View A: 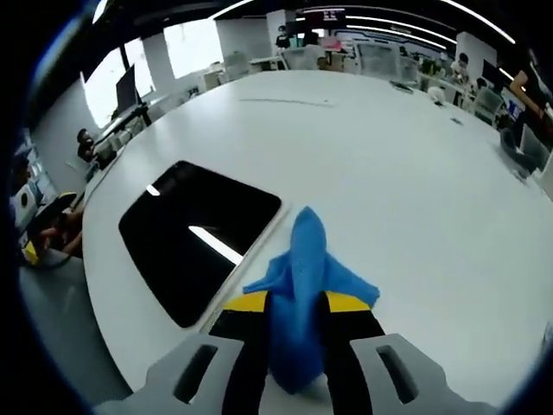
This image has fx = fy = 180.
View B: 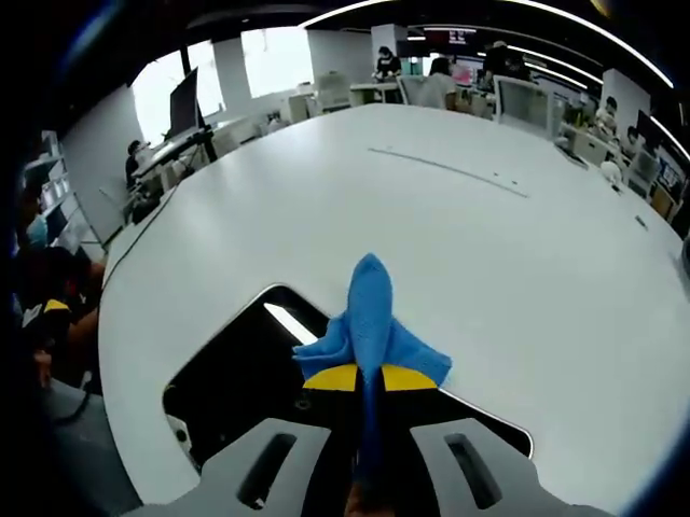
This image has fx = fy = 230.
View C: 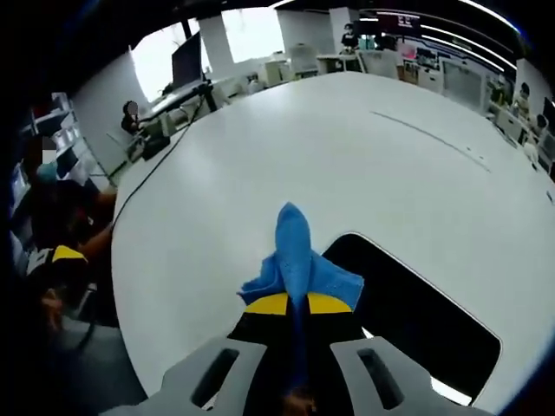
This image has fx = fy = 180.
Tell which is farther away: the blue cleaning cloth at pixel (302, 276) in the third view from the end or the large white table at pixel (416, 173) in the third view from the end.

My answer is the large white table.

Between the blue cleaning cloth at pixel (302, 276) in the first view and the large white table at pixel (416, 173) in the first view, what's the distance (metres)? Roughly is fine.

It comes to 0.21 m.

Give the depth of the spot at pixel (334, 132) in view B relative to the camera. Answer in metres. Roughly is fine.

I'd estimate 0.52 m.

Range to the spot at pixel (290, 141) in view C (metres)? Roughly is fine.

Approximately 0.28 m.

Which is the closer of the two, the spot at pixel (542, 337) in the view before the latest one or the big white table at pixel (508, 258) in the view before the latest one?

Looks like the spot at pixel (542, 337) in the view before the latest one.

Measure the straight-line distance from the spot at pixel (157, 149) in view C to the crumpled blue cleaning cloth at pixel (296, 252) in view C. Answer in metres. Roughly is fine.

Around 0.52 m.

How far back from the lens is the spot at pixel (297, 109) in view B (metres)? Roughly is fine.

The camera is 3.49 m from the spot at pixel (297, 109) in view B.

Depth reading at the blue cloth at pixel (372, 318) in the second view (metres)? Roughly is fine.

The camera is 0.11 m from the blue cloth at pixel (372, 318) in the second view.

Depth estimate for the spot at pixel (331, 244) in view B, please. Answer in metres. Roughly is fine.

I'd estimate 0.21 m.

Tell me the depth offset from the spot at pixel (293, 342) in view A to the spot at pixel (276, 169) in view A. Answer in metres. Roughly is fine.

That's about 0.14 m.

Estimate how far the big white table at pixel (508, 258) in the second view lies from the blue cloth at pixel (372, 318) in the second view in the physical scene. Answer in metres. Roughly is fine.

Around 0.15 m, point to point.

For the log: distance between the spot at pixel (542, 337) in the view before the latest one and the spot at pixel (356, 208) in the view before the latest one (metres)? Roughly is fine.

0.23 m

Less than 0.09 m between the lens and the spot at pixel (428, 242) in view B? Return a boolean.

False

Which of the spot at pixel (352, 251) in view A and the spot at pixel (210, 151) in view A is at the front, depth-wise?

The spot at pixel (352, 251) in view A is closer to the camera.

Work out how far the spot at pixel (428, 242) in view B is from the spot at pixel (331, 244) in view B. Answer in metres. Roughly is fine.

About 0.09 m.

